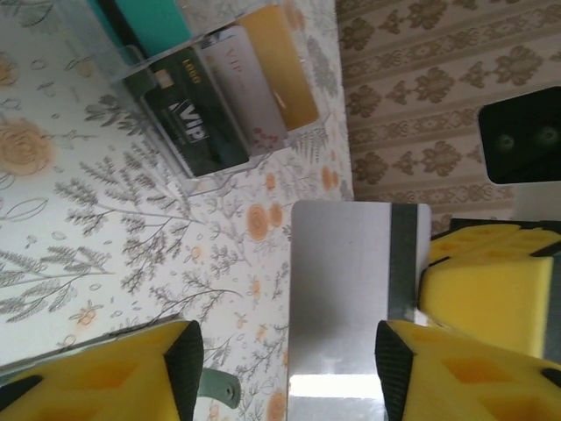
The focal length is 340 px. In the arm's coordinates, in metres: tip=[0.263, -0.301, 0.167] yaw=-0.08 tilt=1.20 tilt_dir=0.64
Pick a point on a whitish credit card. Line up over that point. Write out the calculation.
Whitish credit card: pixel (351, 298)
Where the gripper would land: (12, 317)
Error right in the image ~ 0.020 m
Error up in the image ~ 0.010 m
Image right, in the arm's axes = (cos(yaw), sin(yaw)) = (cos(-0.08), sin(-0.08)) = (0.997, -0.080)
Image up, in the arm's axes = (-sin(yaw), cos(yaw)) = (0.080, 0.997)
Move = error right * image right + error up * image up = 0.020 * (0.997, -0.080) + 0.010 * (0.080, 0.997) = (0.021, 0.008) m
Goal = tip + move = (0.263, -0.301) + (0.021, 0.008) = (0.284, -0.293) m
Distance to move = sqrt(0.021**2 + 0.008**2) = 0.022 m
Lined up already (within 0.02 m)? 0.022 >= 0.02, so no
